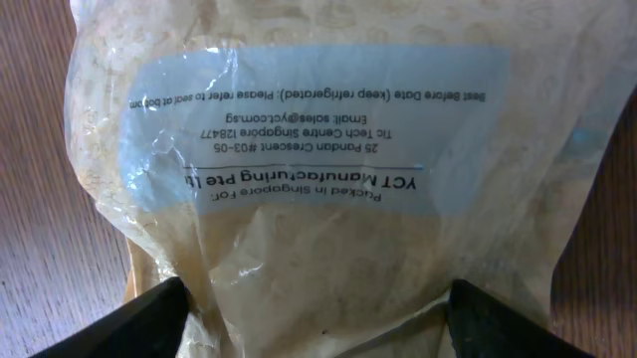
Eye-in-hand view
depth reading for pixel <168, 310>: 8.3 centimeters
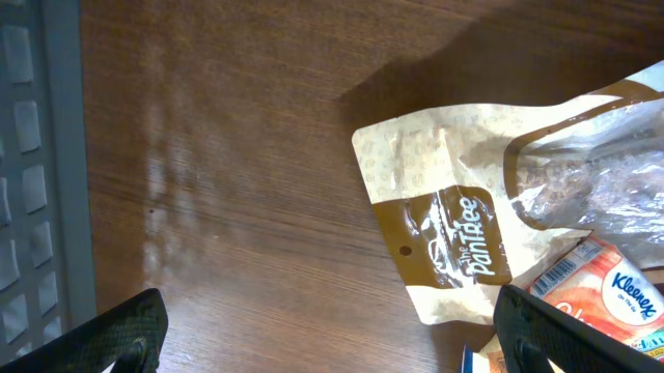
depth reading for the brown pouch at <446, 228>: 19.5 centimeters
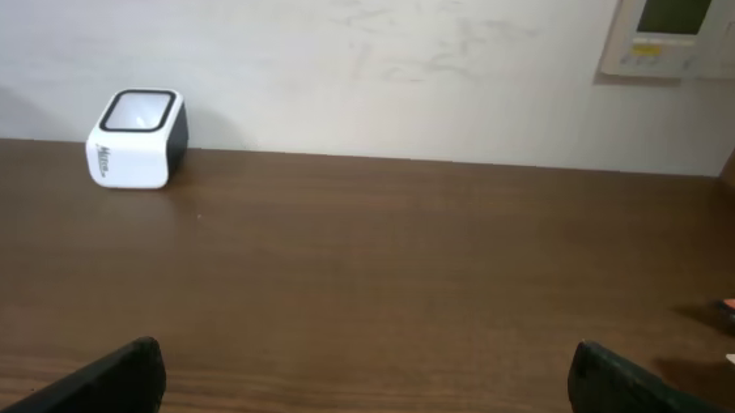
depth reading for the control panel at <683, 21>: 53.8 centimeters
